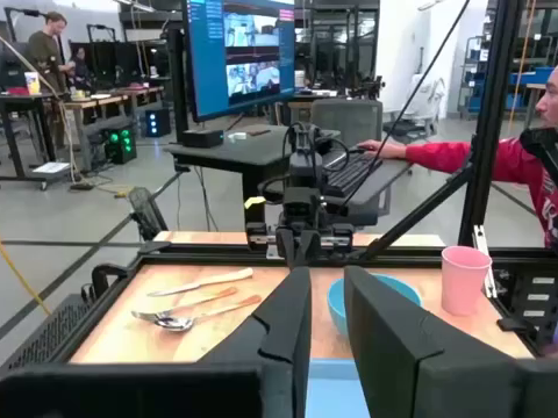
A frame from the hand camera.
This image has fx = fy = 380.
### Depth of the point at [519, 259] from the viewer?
about 0.78 m

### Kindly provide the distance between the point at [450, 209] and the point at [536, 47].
about 3.57 m

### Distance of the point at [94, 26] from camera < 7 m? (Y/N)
Y

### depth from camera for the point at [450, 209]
about 2.96 m

